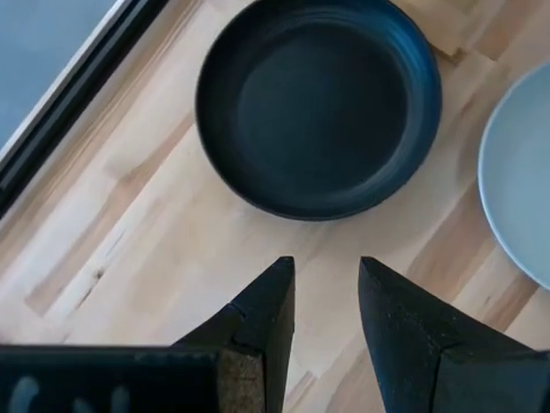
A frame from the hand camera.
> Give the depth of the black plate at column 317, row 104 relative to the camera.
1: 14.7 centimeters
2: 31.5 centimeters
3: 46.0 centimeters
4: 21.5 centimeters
2
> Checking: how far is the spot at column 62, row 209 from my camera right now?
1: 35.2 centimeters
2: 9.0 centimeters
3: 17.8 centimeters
1
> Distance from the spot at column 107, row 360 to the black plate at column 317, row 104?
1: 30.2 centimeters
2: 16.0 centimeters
1
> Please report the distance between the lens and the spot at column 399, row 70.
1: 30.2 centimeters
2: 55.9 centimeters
1
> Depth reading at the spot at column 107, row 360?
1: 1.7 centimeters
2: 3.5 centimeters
2
